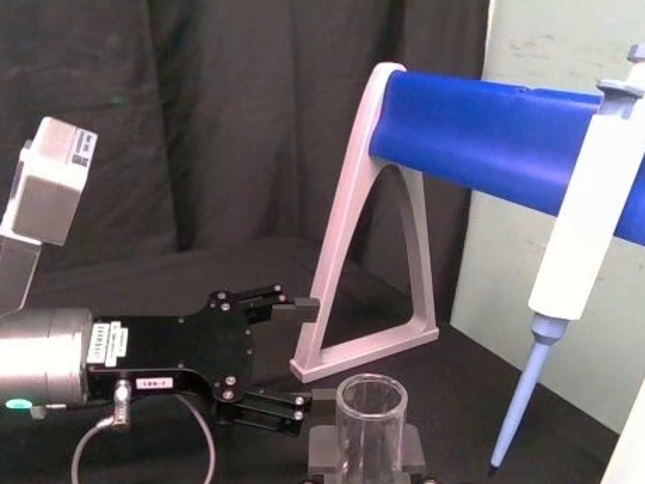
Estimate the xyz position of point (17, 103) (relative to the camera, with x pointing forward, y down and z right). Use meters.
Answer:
(0.632, -0.158, -0.348)

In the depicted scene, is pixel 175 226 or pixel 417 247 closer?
pixel 417 247

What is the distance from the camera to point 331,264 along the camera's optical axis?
0.483 metres

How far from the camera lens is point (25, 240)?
24.5cm

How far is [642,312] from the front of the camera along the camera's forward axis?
2.396 feet

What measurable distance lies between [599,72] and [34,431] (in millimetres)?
762

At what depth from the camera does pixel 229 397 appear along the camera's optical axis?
31.9 centimetres

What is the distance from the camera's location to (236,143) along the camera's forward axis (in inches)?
30.95

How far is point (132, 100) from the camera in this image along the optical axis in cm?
68.8

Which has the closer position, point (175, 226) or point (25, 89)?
point (25, 89)

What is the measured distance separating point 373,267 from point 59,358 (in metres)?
0.710

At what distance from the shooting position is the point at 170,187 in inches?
29.97

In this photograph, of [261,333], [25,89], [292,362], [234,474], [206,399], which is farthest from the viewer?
[25,89]

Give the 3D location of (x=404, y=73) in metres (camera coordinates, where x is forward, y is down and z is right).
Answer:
(0.436, -0.131, 0.064)

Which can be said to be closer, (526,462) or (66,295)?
(526,462)

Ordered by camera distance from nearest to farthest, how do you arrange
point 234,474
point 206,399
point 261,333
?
1. point 206,399
2. point 234,474
3. point 261,333

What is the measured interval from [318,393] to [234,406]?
52mm

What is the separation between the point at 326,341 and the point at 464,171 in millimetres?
276

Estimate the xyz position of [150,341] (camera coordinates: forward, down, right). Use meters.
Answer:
(0.336, 0.061, -0.105)

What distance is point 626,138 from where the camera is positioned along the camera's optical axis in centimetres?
26.4

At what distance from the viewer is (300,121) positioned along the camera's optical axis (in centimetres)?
81.0

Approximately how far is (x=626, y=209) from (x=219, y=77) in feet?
1.907

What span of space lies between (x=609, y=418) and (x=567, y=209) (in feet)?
2.161
